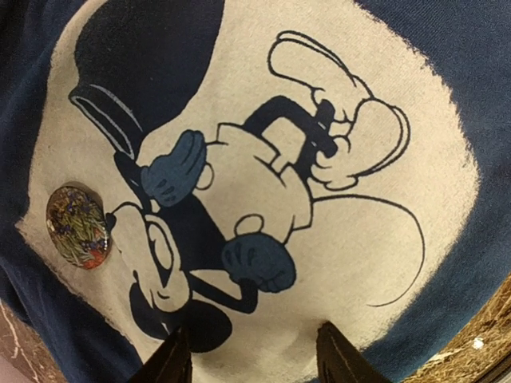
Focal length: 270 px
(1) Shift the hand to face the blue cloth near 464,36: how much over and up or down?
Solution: Roughly 2.8 inches right and 4.3 inches up.
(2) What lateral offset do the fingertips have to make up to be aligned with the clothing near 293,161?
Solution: Maybe 0.4 inches right.
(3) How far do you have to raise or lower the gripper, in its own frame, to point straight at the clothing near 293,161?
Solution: You need 2.5 inches up.
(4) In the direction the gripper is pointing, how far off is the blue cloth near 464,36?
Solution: 0.7 inches.
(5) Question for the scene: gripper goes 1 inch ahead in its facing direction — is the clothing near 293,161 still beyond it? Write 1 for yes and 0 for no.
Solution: 0
